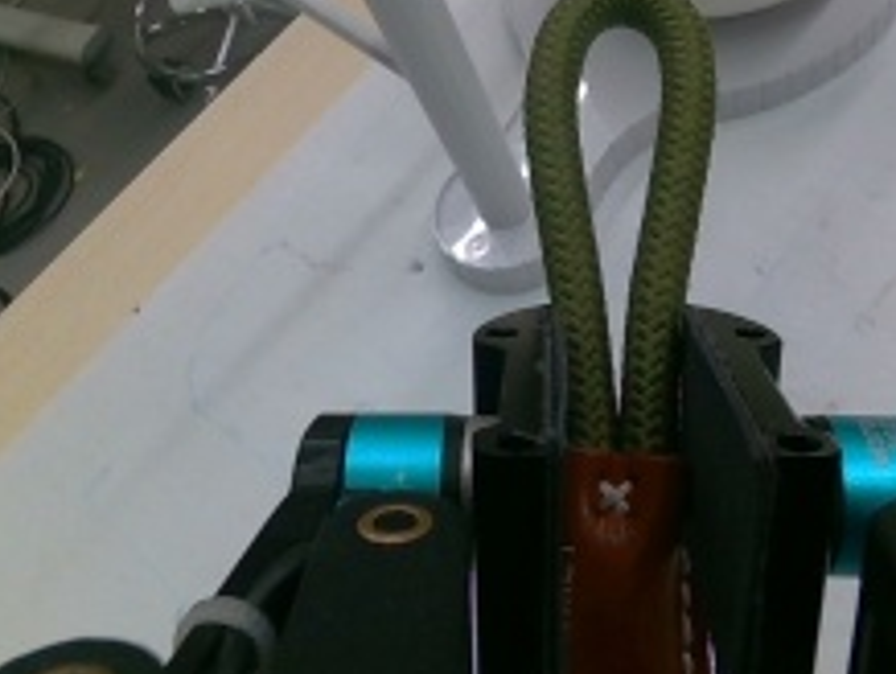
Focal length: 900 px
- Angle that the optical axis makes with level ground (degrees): 57 degrees
